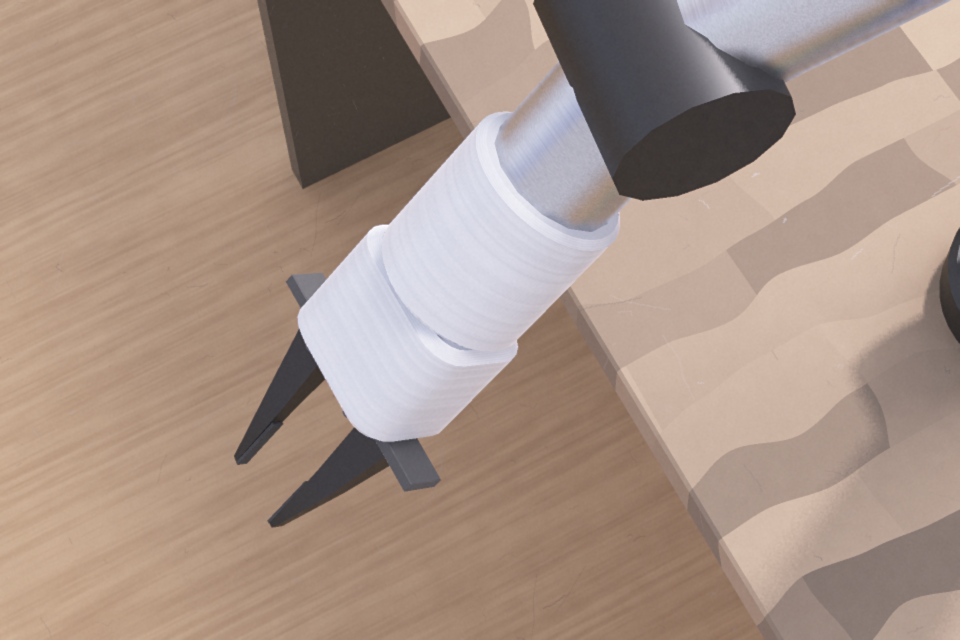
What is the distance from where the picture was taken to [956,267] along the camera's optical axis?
1.205 meters

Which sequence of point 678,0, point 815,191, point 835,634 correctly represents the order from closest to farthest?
point 678,0, point 835,634, point 815,191

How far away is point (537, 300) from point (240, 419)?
94.8 centimetres

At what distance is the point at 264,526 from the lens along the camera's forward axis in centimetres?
183.0

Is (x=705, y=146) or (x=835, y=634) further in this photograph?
(x=835, y=634)

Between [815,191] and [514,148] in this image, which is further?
[815,191]

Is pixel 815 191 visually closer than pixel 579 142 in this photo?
No

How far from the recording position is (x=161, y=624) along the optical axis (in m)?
1.802

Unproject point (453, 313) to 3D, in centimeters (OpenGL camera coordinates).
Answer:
(-1.0, 0.3, -94.4)

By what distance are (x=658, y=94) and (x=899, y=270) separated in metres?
0.419

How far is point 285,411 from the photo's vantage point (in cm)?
104.9

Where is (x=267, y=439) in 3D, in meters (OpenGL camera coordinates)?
(-0.095, -0.053, -1.061)

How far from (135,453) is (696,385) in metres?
0.743

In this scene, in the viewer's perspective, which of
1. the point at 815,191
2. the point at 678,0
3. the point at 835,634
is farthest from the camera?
the point at 815,191

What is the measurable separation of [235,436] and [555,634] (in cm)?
29.4

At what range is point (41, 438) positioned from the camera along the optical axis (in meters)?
1.861

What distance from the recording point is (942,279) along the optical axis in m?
1.226

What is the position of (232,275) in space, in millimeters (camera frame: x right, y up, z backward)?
(-198, 36, -1912)

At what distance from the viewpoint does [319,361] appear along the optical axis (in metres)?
0.993

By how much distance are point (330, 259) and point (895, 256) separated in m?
0.750

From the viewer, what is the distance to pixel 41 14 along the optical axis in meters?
2.008

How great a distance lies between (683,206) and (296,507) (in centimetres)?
31.9

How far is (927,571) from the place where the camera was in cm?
118.0
